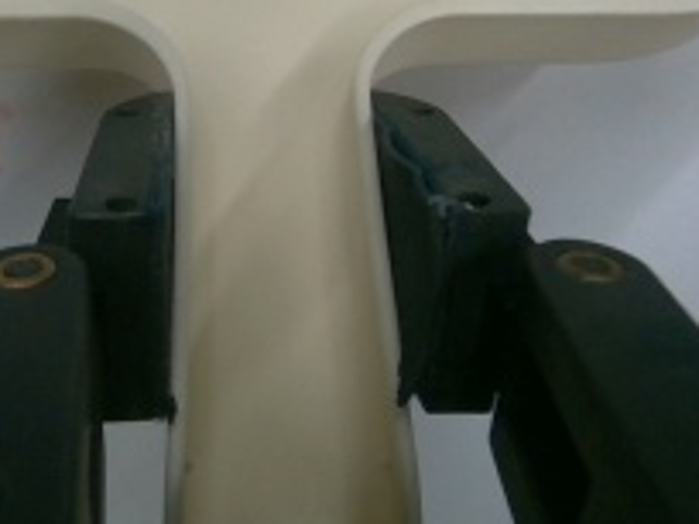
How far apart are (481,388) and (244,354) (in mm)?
33

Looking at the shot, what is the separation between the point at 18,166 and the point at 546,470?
11.9 centimetres

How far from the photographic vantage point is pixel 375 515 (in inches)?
3.85

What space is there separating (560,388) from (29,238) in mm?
117

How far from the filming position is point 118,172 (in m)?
0.077

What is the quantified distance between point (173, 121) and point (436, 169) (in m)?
0.033

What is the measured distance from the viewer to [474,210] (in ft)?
0.244

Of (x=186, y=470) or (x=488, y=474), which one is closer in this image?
(x=186, y=470)

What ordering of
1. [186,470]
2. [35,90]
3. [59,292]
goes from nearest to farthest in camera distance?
[59,292]
[186,470]
[35,90]

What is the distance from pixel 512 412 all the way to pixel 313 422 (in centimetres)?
2.9

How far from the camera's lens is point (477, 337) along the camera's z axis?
79 millimetres

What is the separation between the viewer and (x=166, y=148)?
0.084 m

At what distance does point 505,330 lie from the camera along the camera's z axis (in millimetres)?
78

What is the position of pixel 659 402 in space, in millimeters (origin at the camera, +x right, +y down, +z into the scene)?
(22, 10, 59)

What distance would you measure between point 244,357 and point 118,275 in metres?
0.032

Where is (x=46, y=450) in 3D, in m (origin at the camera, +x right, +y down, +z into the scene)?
(-0.021, 0.013, 0.050)

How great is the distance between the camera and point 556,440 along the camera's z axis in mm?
71

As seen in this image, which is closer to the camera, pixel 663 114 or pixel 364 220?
pixel 364 220

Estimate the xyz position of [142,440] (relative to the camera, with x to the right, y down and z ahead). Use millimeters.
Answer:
(-43, 36, 150)

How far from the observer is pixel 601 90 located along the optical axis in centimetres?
16.0

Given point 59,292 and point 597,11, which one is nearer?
point 59,292

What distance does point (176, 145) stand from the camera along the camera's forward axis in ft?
0.291

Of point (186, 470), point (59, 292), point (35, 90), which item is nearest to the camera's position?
point (59, 292)
